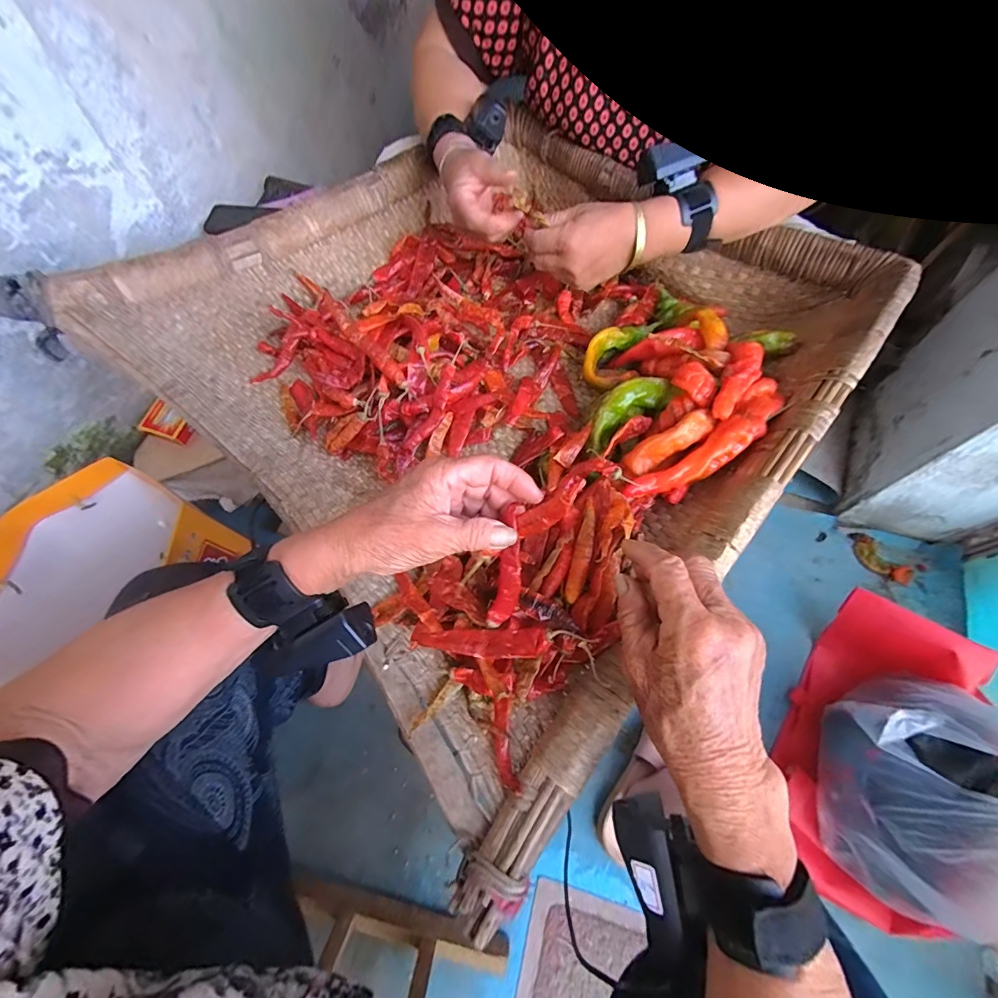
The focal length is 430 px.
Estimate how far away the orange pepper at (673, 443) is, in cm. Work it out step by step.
Opposite edges: (623, 470), (711, 415)
True size ≈ 9.0 cm
Apparent size = sqrt((711 - 623)^2 + (470 - 415)^2) = 104 px
Depth = focal length * true size / apparent size = 430 * 9.0 / 104 = 37.2 cm
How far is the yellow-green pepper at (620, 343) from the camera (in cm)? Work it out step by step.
Opposite edges: (585, 380), (650, 327)
True size ≈ 9.4 cm
Apparent size = sqrt((650 - 585)^2 + (380 - 327)^2) = 84 px
Depth = focal length * true size / apparent size = 430 * 9.4 / 84 = 48.1 cm
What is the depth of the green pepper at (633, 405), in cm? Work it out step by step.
Opposite edges: (587, 442), (669, 382)
True size ≈ 9.7 cm
Apparent size = sqrt((669 - 587)^2 + (442 - 382)^2) = 102 px
Depth = focal length * true size / apparent size = 430 * 9.7 / 102 = 40.9 cm
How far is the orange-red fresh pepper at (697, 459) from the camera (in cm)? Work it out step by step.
Opposite edges: (634, 498), (759, 418)
True size ≈ 12.9 cm
Apparent size = sqrt((759 - 634)^2 + (498 - 418)^2) = 148 px
Depth = focal length * true size / apparent size = 430 * 12.9 / 148 = 37.5 cm
